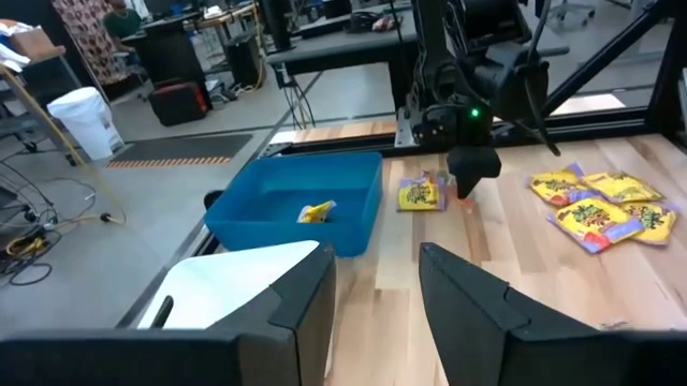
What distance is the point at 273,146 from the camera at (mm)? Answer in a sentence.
The point at 273,146 lies at roughly 815 millimetres from the camera.
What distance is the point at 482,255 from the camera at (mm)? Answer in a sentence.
The point at 482,255 lies at roughly 447 millimetres from the camera.
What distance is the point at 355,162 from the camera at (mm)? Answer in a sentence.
The point at 355,162 lies at roughly 605 millimetres from the camera.
